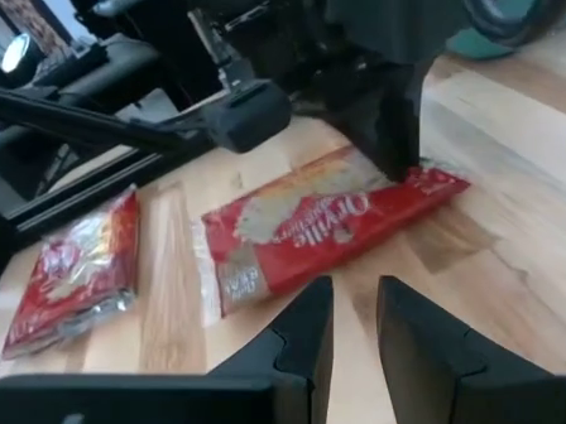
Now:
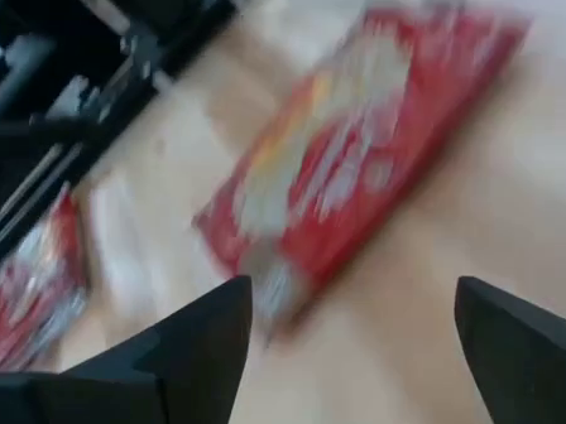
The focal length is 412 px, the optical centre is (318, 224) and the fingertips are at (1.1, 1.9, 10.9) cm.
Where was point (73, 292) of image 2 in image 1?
[122, 290]
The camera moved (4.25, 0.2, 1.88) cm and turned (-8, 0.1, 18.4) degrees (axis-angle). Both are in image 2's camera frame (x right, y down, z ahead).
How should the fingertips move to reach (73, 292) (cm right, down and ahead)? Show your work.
Match in image 1: (122, 290)
Lens distortion: small
With the camera's turn undone = (122, 290) rotated by (8, -0.1, -18.4) degrees = (147, 290)
Parallax in x = 147 − 73 = 74 px
Pixels from centre = 147 − 318 = -171 px
Depth = (focal length × move right − pixels from centre × move ahead) / parallax = (412 × 4.25 − (-171) × 1.88) / 74 = (1751 − (-321.48)) / 74 = 2072.48 / 74 = 28.0 cm
Right of the camera ≈ -16.8 cm
Down from the camera ≈ 4.7 cm
Offset = (right, down, depth) − fingertips = (-16.8, 4.7, 28.0) − (1.1, 1.9, 10.9) = (-17.9, 2.8, 17.1) cm
Would the fingertips close on that exact spot? no
